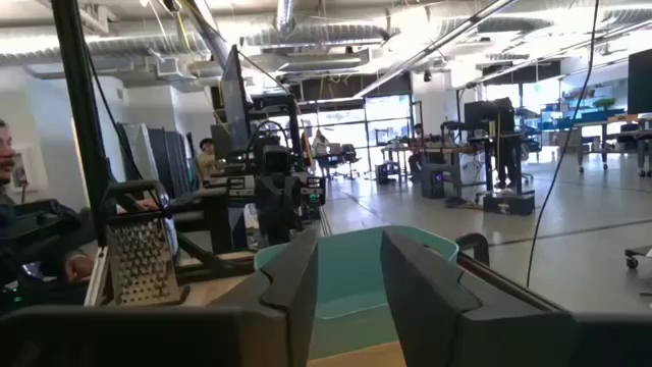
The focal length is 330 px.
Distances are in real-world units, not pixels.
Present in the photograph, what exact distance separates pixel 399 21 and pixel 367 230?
4.279m

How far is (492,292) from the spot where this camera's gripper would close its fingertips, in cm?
5.0

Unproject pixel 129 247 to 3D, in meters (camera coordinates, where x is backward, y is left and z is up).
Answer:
(-0.646, 0.380, -0.121)

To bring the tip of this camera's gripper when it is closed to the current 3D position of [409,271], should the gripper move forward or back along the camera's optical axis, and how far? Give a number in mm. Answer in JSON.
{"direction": "back", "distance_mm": 27}

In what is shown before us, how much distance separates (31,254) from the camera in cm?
75.6

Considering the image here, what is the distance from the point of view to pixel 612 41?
470.9cm

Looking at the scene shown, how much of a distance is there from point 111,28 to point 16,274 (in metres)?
3.988

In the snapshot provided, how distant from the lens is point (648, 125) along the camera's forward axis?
2.269 meters

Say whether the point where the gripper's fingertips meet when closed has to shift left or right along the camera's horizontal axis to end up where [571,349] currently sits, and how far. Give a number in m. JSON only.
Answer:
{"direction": "right", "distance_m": 0.017}

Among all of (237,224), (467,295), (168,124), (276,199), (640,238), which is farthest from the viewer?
(168,124)

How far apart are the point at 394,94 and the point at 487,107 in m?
1.729

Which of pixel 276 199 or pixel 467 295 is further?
pixel 276 199

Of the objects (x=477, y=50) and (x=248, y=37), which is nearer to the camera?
(x=248, y=37)

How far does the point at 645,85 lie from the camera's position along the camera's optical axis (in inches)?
84.40

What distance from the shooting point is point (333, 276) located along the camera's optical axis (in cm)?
55.1

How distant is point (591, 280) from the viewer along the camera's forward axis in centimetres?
214.7

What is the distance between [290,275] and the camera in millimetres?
71

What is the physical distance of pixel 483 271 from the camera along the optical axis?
2.019 feet

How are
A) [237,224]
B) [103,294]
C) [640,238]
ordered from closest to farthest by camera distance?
[103,294] → [237,224] → [640,238]

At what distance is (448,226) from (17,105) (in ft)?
17.533

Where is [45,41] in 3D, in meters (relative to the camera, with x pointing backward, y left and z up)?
(-3.542, 3.003, 1.559)

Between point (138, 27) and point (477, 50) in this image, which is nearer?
point (138, 27)

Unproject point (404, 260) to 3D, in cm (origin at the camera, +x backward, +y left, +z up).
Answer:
(-8.4, -2.1, -1.9)

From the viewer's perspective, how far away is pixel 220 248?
1.231 m

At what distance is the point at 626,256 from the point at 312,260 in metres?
3.254

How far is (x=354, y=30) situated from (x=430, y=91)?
1.870 m

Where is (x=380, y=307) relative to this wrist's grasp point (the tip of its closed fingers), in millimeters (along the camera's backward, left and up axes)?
(-284, -57, -126)
